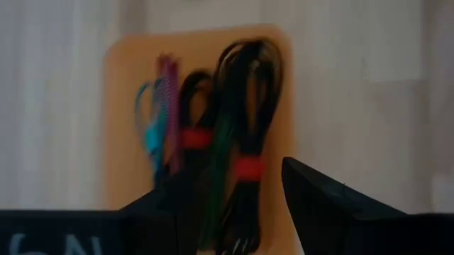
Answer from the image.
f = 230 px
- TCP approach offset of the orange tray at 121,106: 119mm.
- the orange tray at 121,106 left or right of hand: Left.
